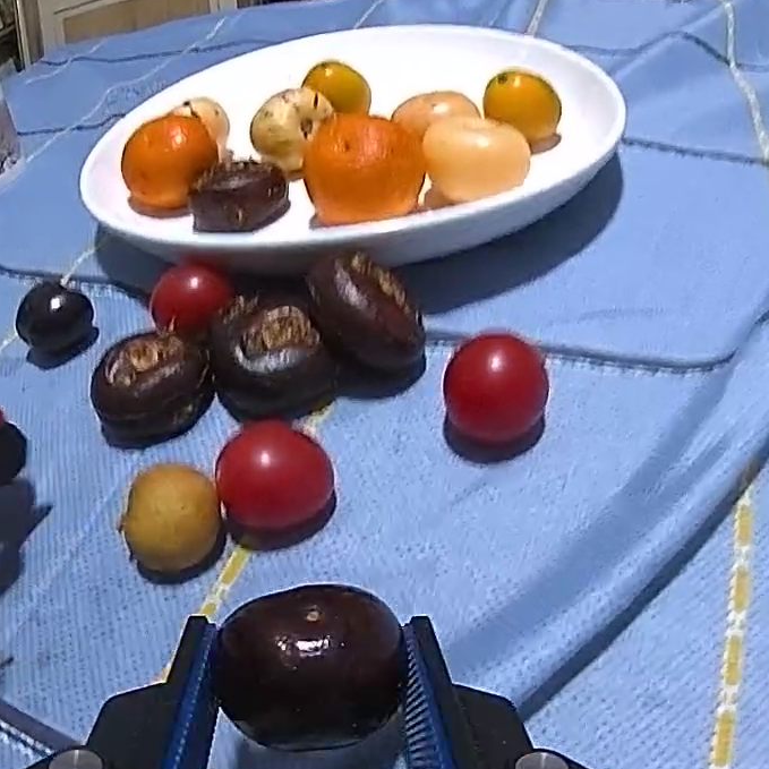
Operator: Before I pick it up, is the tomato at (272,473) wider than 54 millimetres? True or false?
Robot: false
Operator: Of the two, the white oval plate and the dark cherry at (309,663), which is closest to the camera?
Robot: dark cherry
Operator: What distance is there between the dark cherry at (309,663) and the tomato at (272,473) in mm? Roughly is fine.
Robot: 83
